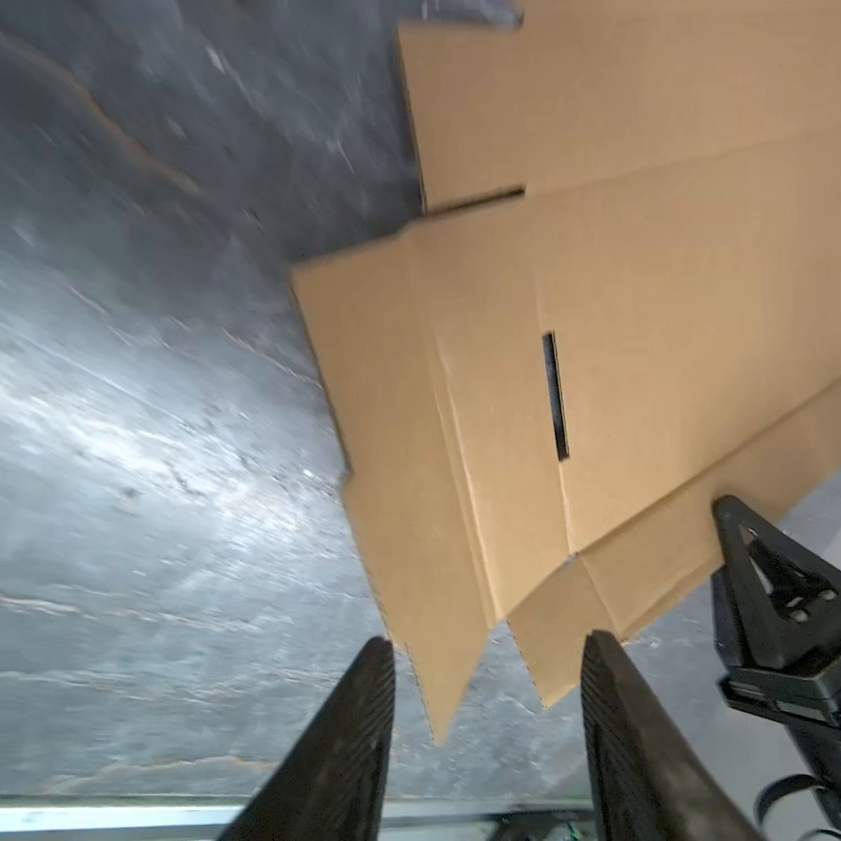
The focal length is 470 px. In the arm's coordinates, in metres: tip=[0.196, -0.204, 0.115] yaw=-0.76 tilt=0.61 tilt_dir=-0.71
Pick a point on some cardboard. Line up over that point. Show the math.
Cardboard: pixel (717, 275)
Where the gripper would land: (326, 444)
Gap right in the image ≈ 0.194 m
Gap up in the image ≈ 0.038 m
Image right, in the arm's axes = (cos(yaw), sin(yaw)) = (cos(-0.76), sin(-0.76)) = (0.725, -0.689)
Image up, in the arm's axes = (-sin(yaw), cos(yaw)) = (0.689, 0.725)
Move = gap right × image right + gap up × image up = 0.194 × (0.725, -0.689) + 0.038 × (0.689, 0.725) = (0.167, -0.106) m
New position = tip + move = (0.196, -0.204) + (0.167, -0.106) = (0.363, -0.310) m
Length of the move = √(0.167² + (-0.106)²) = 0.198 m
Lined up before moving (within 0.02 m)? 0.198 ≥ 0.02, so no
